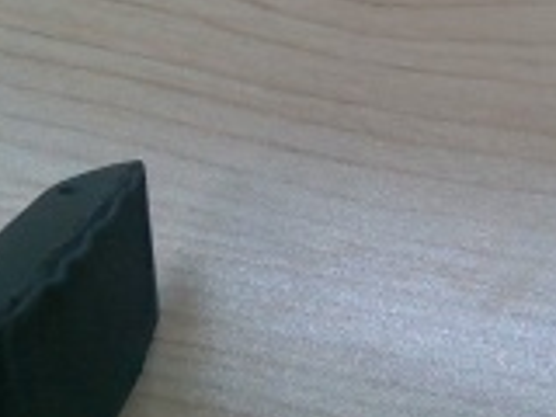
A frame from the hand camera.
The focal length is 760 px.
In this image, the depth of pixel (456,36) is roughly 0.123 m.
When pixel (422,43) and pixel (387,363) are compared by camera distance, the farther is pixel (422,43).
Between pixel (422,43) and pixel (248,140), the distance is 0.033 m.
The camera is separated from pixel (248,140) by 0.119 m.
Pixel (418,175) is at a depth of 0.113 m.
